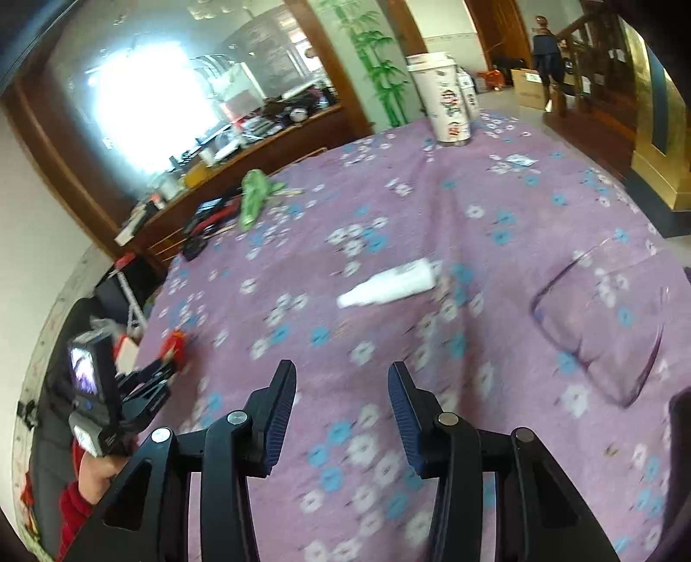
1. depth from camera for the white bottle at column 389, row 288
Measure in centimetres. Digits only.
24.8
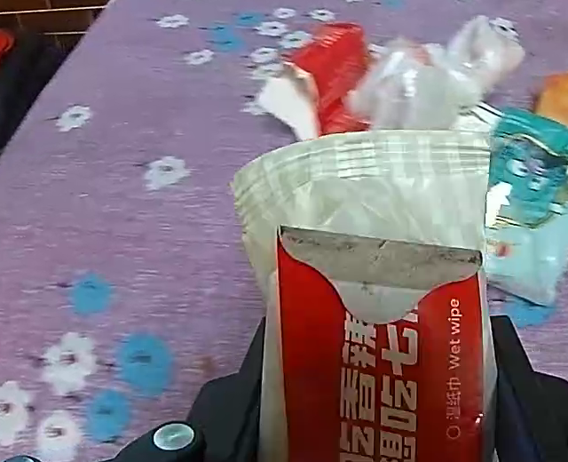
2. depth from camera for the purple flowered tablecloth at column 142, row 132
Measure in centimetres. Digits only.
30.4
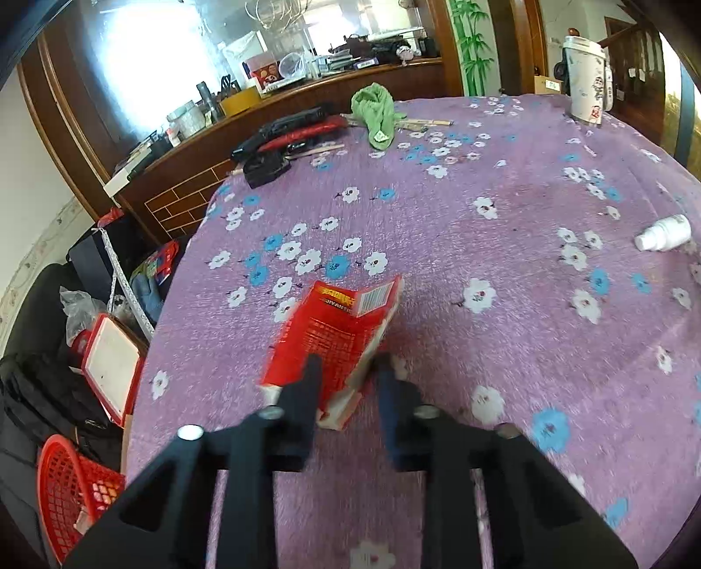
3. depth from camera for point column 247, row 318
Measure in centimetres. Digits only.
19.8
